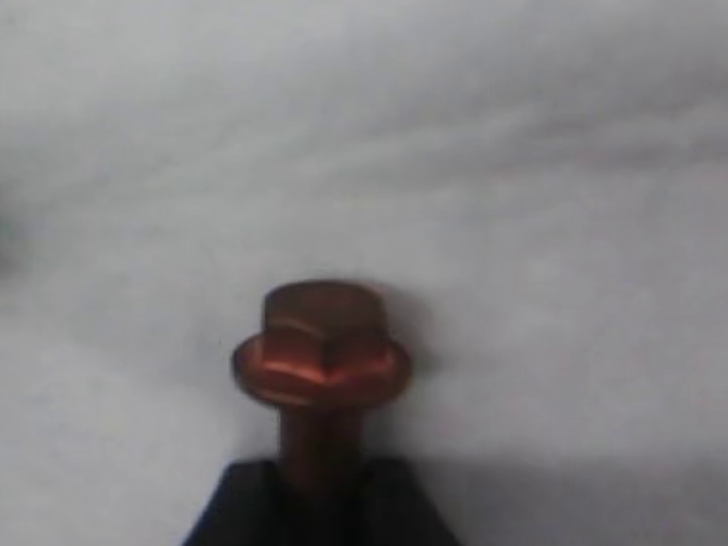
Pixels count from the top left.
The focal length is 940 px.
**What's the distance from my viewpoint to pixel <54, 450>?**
~11.8 centimetres

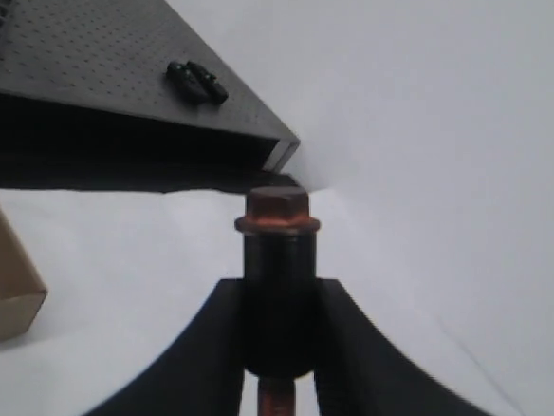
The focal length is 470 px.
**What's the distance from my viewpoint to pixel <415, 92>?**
~72.5 centimetres

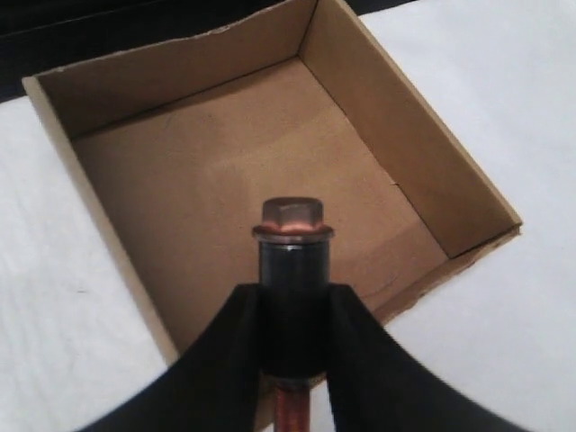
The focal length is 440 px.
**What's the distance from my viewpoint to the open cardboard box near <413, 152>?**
~21.2 centimetres

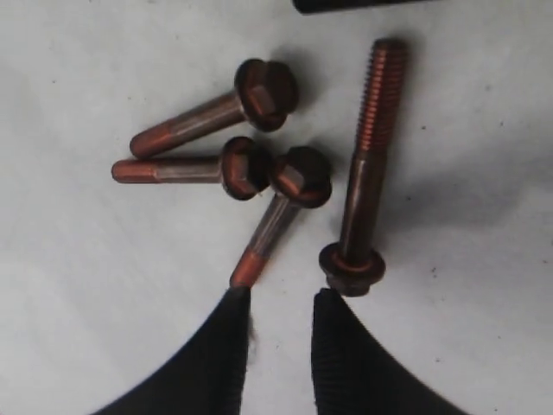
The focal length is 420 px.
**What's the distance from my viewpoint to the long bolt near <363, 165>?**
~11.6 centimetres

